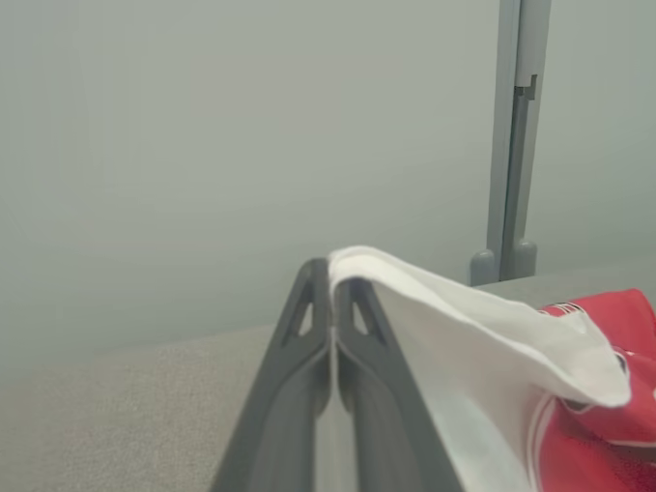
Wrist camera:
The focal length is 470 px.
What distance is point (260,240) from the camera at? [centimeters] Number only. 67.8
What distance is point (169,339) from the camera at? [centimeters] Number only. 72.3
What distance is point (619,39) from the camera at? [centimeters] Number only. 63.0
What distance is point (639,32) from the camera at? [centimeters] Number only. 62.8
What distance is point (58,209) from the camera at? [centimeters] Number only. 60.9
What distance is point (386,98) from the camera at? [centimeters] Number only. 61.6
